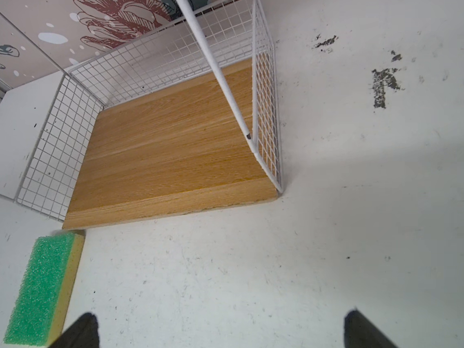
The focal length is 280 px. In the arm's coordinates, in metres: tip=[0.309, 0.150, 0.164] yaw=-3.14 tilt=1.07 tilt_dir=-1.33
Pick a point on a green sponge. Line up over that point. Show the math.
Green sponge: at (38, 317)
Going straight down, the gripper lands at: (298, 338)
Offset right in the picture ≈ -0.283 m
Offset up in the picture ≈ 0.024 m
Picture right, in the arm's axes = (cos(yaw), sin(yaw)) = (cos(-3.14), sin(-3.14)) = (-1.000, -0.002)
Picture up, in the arm's axes = (-sin(yaw), cos(yaw)) = (0.002, -1.000)
Move = offset right × picture right + offset up × picture up = -0.283 × (-1.000, -0.002) + 0.024 × (0.002, -1.000) = (0.283, -0.023) m
New position = tip + move = (0.309, 0.150) + (0.283, -0.023) = (0.592, 0.127) m
Distance to move = √(0.283² + (-0.023)²) = 0.284 m
Lined up already (within 0.02 m)? 0.284 ≥ 0.02, so no
